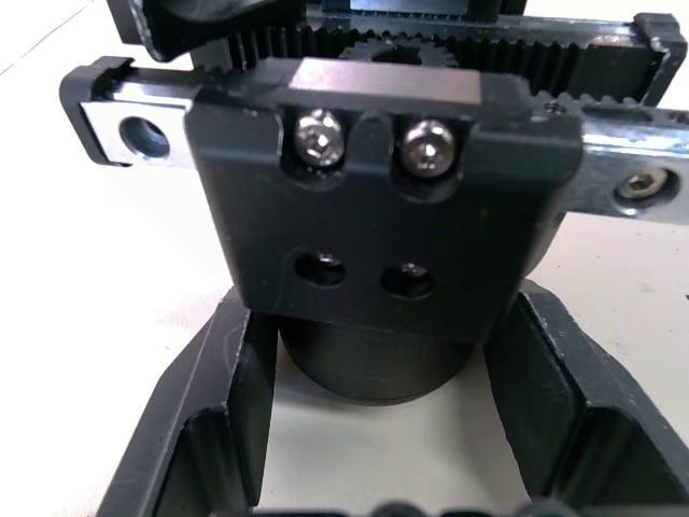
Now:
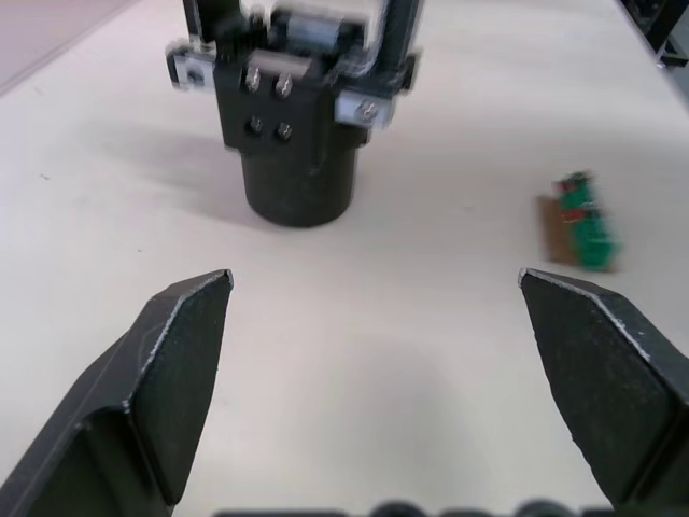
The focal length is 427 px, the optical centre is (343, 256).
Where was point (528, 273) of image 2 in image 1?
on the gripper
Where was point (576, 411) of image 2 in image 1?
on the gripper
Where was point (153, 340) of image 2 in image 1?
on the gripper
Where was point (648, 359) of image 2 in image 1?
on the gripper
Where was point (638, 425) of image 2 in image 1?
on the gripper
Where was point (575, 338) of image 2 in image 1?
on the gripper
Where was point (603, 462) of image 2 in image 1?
on the gripper
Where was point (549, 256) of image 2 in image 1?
out of view
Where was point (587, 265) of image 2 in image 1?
out of view
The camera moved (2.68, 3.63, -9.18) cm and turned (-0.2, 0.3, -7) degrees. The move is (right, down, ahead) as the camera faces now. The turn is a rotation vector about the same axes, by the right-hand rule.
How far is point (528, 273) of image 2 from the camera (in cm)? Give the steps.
Match in image 1: it moves with the camera, so can't triangulate
Depth ≈ 9.5 cm
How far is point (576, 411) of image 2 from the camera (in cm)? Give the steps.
Match in image 1: it moves with the camera, so can't triangulate
Depth ≈ 7.9 cm
